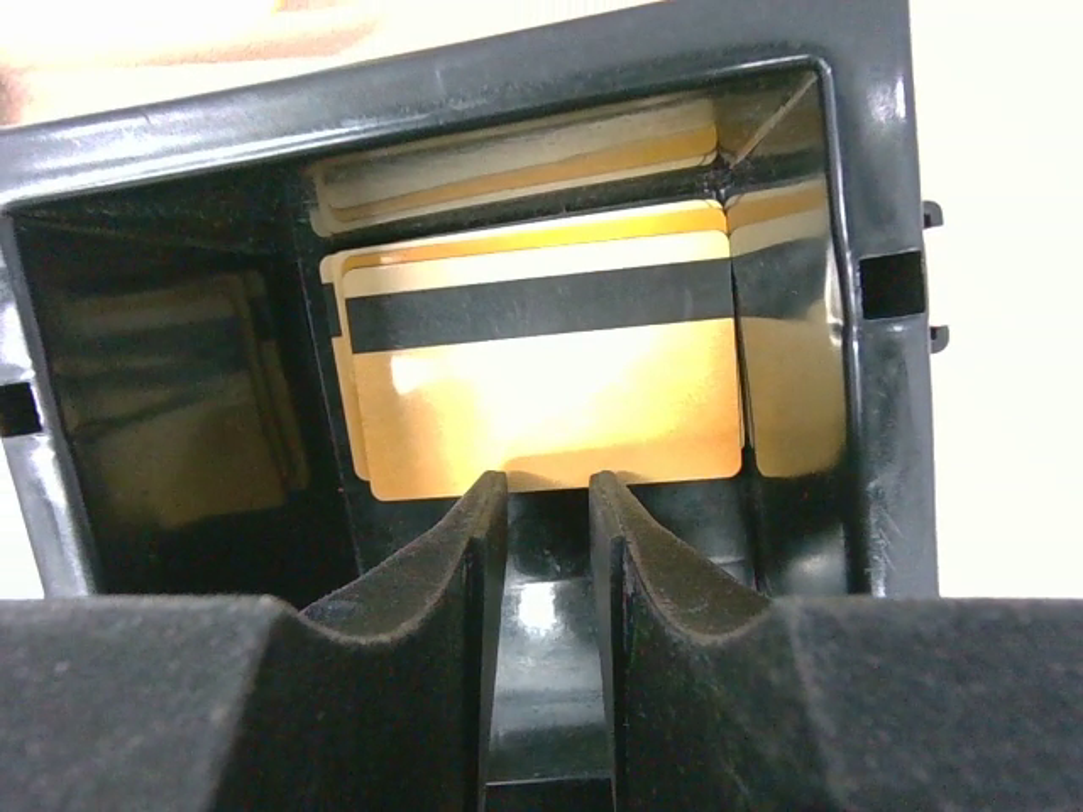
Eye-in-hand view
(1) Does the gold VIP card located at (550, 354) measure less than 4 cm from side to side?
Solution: no
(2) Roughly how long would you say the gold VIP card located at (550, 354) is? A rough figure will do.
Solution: It measures roughly 9 cm.
